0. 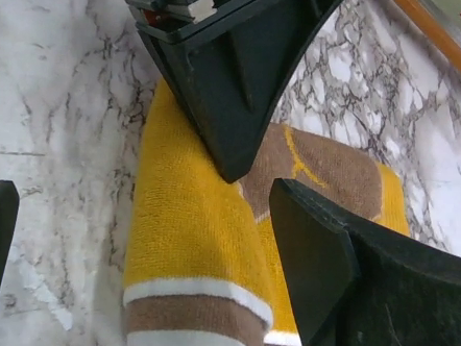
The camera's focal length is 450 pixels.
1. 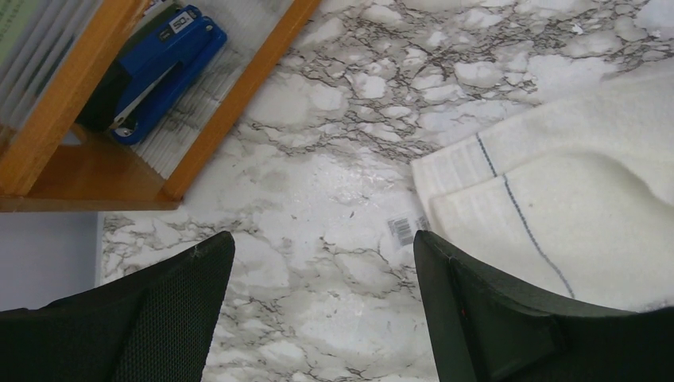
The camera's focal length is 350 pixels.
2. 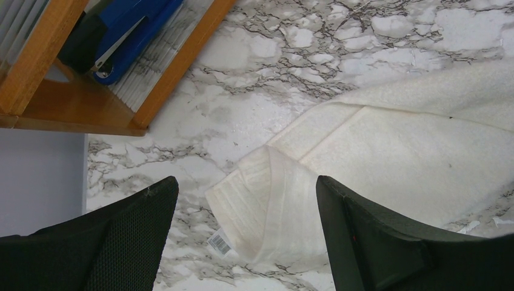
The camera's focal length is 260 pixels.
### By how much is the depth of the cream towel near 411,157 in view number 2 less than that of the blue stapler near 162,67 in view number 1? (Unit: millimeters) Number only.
48

